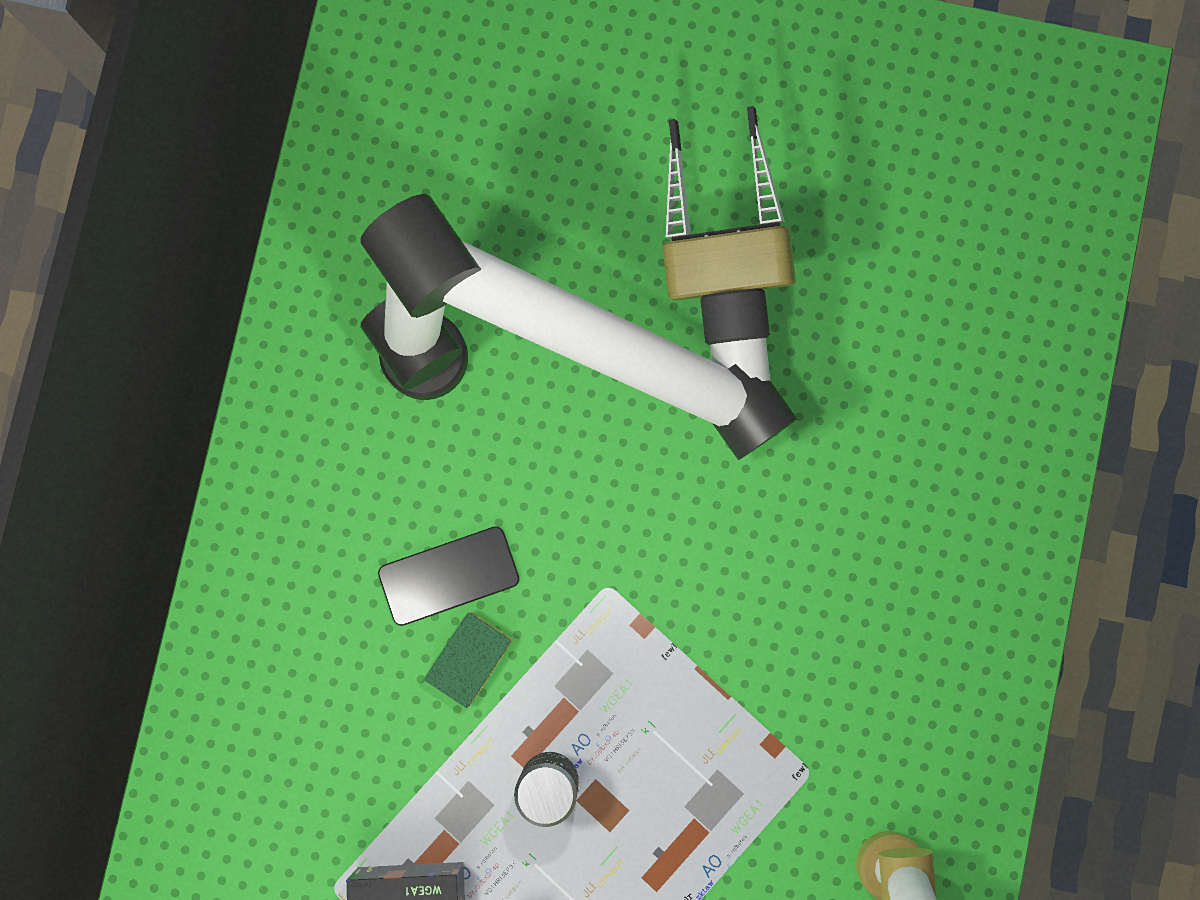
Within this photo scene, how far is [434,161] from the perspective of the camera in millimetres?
1713

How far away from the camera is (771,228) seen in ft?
4.84

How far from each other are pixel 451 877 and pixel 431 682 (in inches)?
8.30

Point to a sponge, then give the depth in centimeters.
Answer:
[468,659], 161.7 centimeters

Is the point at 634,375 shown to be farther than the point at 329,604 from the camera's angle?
No

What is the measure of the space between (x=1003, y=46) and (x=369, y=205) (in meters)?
0.78

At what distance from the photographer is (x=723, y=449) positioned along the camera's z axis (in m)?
1.68

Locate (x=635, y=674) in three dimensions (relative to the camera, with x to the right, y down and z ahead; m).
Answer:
(0.041, 0.256, 1.650)

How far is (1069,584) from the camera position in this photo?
1661 mm

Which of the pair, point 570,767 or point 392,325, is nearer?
point 392,325

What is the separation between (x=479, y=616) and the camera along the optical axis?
1659mm

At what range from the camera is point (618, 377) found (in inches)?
56.08

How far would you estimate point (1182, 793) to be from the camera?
7.758ft

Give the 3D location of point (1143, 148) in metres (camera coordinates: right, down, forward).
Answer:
(0.644, -0.357, 1.712)

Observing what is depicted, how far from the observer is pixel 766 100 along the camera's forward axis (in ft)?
5.64

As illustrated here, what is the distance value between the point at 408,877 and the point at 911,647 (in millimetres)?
617

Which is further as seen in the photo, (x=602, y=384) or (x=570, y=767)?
(x=602, y=384)

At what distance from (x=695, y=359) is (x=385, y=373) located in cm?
39.7
